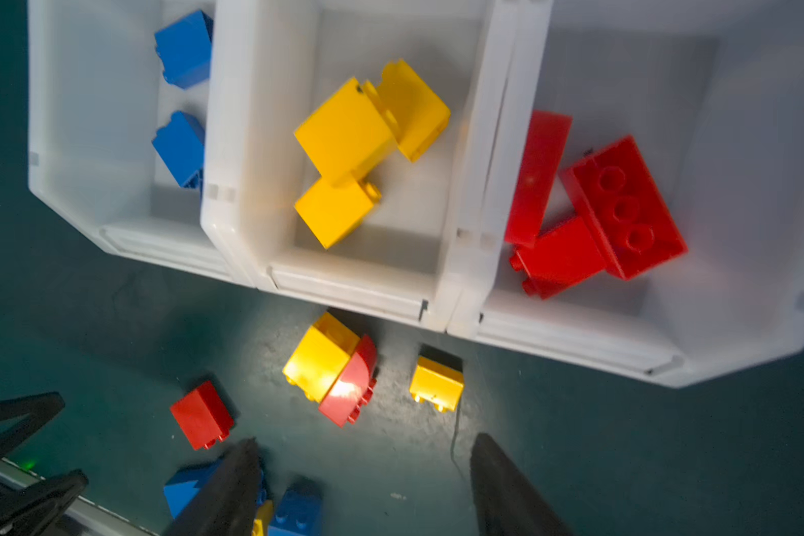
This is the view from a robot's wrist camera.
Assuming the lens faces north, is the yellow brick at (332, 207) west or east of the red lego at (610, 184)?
west
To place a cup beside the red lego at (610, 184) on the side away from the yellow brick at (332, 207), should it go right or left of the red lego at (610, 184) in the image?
right
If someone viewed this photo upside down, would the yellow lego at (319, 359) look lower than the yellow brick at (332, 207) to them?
no
